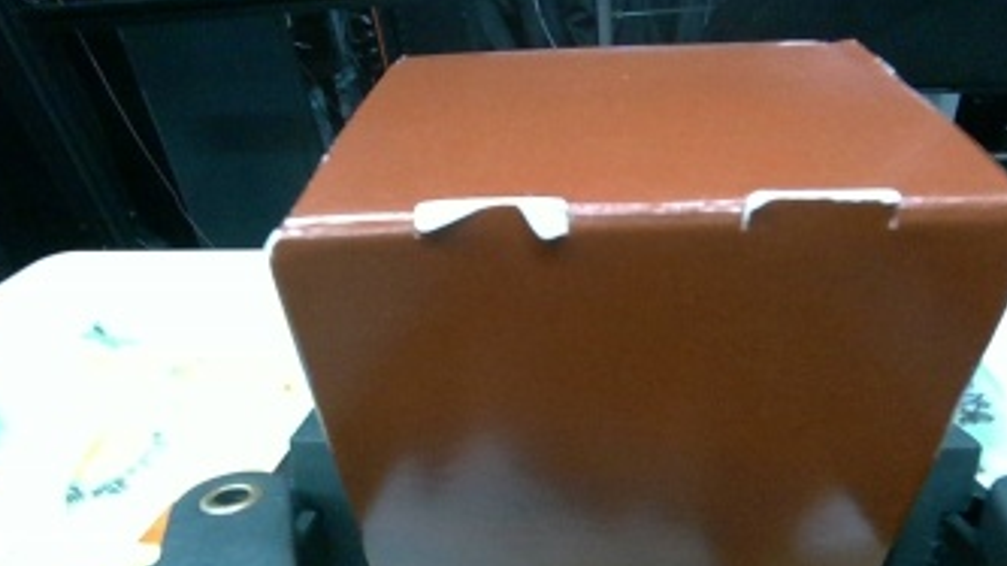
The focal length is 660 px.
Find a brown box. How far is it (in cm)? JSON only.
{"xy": [648, 425], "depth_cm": 6.0}
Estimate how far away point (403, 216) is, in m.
0.047
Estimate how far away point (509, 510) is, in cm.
6.6
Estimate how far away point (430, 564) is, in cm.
7.1
